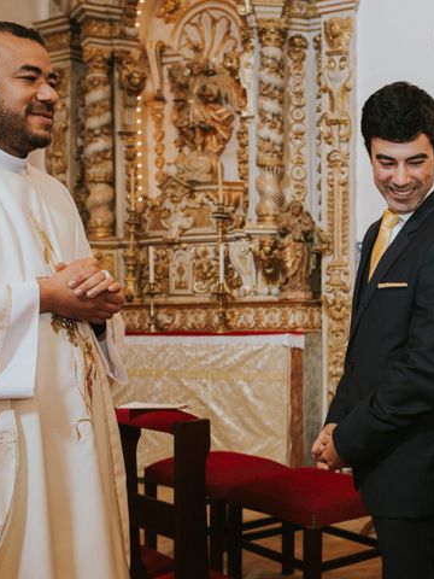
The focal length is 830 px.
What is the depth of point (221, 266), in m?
6.477
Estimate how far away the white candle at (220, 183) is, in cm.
669.1
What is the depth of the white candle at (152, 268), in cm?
710.5
